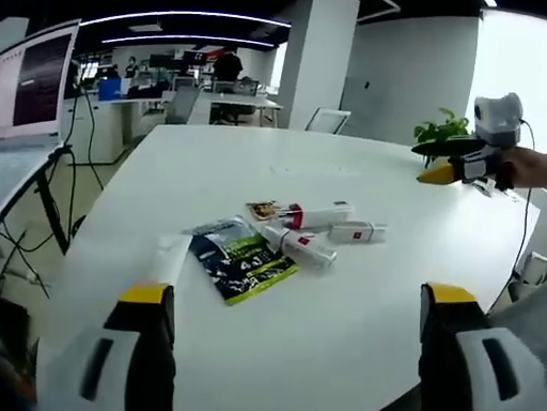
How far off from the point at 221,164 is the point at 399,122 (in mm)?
2922

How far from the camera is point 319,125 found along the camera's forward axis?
4.479 feet

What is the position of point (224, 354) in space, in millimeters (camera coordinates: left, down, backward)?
(55, 158, -197)

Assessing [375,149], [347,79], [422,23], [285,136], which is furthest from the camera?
[347,79]

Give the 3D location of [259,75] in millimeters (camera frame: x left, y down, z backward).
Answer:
(506, -3771, -5821)

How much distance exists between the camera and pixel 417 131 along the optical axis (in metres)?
0.938

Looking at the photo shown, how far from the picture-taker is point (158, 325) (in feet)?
0.238

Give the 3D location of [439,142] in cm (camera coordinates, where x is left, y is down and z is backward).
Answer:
(-26.0, -9.4, -27.4)

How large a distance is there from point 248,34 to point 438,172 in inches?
270.48

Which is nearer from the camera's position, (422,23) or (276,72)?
(422,23)

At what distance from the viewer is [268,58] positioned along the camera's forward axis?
573.3 cm

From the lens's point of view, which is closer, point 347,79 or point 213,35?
point 347,79

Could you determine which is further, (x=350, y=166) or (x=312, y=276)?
(x=350, y=166)

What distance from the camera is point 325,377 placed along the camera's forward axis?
0.181 meters

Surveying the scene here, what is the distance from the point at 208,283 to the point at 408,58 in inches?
136.74

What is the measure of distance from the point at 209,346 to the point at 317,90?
3108mm

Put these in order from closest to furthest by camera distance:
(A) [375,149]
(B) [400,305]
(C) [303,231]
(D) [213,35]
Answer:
1. (B) [400,305]
2. (C) [303,231]
3. (A) [375,149]
4. (D) [213,35]

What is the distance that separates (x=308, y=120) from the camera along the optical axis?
9.611ft

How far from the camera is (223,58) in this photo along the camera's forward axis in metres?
3.628

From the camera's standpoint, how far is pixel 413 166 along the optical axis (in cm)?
95.1

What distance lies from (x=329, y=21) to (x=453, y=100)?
6.243ft

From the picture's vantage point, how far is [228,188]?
51.0 cm

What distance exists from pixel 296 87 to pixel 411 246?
9.047 ft
